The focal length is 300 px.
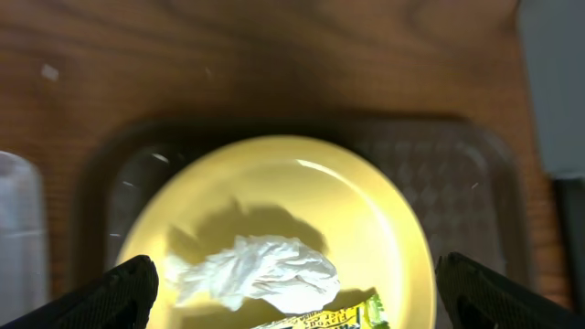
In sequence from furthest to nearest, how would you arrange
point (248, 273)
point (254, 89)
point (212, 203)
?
point (254, 89)
point (212, 203)
point (248, 273)

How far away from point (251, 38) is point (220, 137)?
0.073m

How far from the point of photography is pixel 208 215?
0.177 meters

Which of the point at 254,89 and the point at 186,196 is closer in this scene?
the point at 186,196

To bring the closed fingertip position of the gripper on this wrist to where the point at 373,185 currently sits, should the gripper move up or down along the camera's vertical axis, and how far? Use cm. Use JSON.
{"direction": "up", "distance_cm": 2.1}

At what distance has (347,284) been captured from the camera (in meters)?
0.190

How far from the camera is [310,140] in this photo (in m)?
0.183

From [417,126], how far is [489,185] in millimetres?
74

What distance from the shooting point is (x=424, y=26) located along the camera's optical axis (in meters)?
0.238

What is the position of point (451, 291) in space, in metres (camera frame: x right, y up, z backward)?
(0.046, -0.038, -0.087)

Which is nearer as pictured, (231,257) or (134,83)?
(231,257)

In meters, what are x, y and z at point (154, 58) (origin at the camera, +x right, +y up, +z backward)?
(-0.090, 0.068, -0.187)

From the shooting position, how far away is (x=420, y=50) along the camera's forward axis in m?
0.233

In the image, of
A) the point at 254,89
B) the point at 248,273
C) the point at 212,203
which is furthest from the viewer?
the point at 254,89

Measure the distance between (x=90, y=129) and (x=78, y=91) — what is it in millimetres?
24

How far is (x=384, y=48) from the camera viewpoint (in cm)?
22.6

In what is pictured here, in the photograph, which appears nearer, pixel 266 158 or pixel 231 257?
pixel 231 257

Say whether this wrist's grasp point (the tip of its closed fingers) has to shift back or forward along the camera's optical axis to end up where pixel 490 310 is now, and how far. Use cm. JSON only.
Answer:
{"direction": "back", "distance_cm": 2.5}

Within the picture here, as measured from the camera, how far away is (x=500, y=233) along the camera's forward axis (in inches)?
8.79

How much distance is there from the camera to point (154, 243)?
16.1 centimetres

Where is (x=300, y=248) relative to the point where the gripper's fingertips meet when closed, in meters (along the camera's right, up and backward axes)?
(0.004, -0.012, -0.069)

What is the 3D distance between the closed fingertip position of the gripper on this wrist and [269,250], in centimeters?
6.5

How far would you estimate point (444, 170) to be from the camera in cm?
22.1

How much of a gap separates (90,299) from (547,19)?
1.162 ft

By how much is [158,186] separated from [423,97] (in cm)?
19.8

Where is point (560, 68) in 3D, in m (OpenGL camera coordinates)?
(0.215, 0.078, -0.238)

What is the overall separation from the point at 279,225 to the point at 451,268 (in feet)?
0.376
